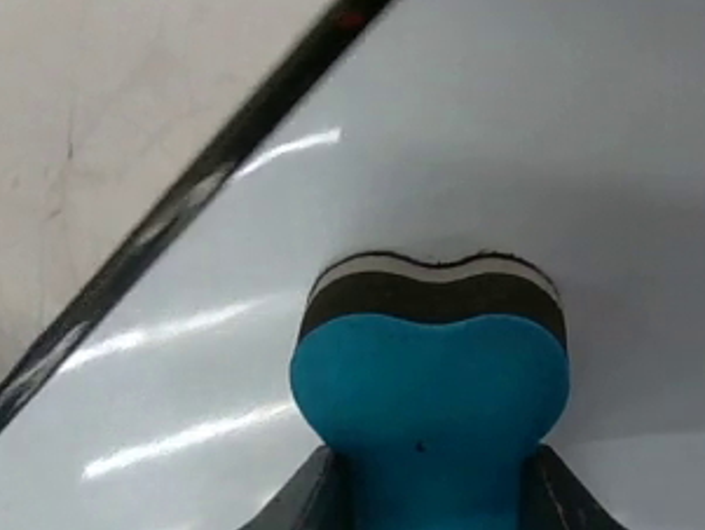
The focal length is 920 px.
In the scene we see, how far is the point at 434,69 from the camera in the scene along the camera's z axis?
128 mm

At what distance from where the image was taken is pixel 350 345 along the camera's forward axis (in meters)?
0.128

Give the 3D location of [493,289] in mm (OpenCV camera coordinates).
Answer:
(20, 4, 129)

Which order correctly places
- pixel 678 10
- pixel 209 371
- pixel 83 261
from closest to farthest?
pixel 678 10 → pixel 209 371 → pixel 83 261

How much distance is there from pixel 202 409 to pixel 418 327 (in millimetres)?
55

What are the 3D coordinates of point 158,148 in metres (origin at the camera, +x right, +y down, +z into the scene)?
(-0.075, -0.044, 0.373)

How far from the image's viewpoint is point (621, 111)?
12.7cm

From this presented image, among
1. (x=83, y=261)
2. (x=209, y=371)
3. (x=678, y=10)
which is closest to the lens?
(x=678, y=10)

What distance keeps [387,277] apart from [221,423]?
50mm

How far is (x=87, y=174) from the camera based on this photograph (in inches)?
15.50

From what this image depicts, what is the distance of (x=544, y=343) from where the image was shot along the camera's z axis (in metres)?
0.124

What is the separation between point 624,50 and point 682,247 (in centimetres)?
3.2

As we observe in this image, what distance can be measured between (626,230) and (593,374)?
2.7 centimetres

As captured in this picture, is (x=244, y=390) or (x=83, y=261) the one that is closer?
(x=244, y=390)

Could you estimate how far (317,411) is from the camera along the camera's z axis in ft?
0.436

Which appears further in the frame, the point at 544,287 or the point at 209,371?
the point at 209,371

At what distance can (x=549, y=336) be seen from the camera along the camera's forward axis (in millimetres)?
124

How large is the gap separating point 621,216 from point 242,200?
0.057 metres

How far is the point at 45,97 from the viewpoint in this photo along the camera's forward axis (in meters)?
0.411

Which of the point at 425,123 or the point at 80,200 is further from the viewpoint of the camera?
the point at 80,200

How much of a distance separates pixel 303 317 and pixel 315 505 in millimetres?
32

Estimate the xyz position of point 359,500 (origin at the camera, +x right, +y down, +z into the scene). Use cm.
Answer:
(0.1, 3.7, 14.0)

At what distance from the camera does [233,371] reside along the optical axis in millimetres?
159
